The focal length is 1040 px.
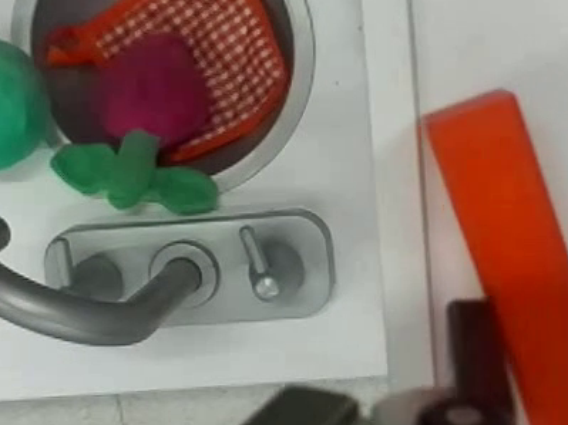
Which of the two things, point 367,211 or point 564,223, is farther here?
point 367,211

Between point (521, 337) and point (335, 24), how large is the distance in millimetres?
406

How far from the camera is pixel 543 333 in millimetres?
180

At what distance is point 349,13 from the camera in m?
0.56

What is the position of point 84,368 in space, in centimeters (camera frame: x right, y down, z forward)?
(-11.1, 8.9, 60.5)

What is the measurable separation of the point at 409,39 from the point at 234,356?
0.42m

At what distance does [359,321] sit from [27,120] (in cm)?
20.4

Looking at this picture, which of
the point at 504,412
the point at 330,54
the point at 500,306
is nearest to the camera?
the point at 504,412

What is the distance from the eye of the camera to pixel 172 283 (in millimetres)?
528

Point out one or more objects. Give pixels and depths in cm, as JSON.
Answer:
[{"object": "orange block", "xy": [511, 212], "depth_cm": 18.1}]

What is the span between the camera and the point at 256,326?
590 mm

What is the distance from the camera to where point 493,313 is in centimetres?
17.6

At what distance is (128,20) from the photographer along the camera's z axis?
2.019 feet

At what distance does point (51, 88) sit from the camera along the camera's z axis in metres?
0.60

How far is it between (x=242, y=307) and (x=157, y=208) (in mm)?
72

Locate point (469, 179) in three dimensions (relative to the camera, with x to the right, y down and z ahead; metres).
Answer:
(0.033, -0.006, 0.182)

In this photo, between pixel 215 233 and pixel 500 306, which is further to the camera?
pixel 215 233

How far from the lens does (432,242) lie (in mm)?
194
